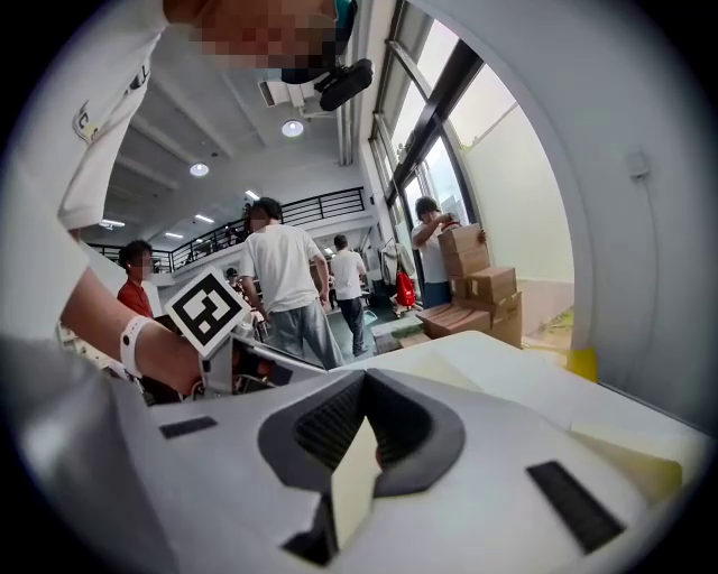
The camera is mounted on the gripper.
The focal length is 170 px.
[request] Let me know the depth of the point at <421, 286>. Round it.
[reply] 3.1 m
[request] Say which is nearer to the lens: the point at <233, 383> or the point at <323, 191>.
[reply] The point at <233, 383>
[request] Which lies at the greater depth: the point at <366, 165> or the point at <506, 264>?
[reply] The point at <366, 165>
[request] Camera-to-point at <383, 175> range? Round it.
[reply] 3.8 m
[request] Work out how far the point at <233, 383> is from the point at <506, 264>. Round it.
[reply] 1.8 m
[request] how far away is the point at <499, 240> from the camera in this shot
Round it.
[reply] 1.2 m
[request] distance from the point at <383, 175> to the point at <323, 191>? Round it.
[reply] 2.1 m
